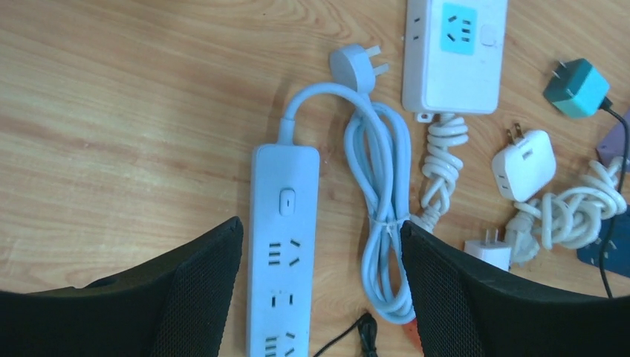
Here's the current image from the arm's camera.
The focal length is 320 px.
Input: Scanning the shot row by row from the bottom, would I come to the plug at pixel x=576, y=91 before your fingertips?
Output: no
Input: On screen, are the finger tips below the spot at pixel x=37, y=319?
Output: no
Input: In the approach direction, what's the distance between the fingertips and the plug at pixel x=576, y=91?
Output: 0.185 metres
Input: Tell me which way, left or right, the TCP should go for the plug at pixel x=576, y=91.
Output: right
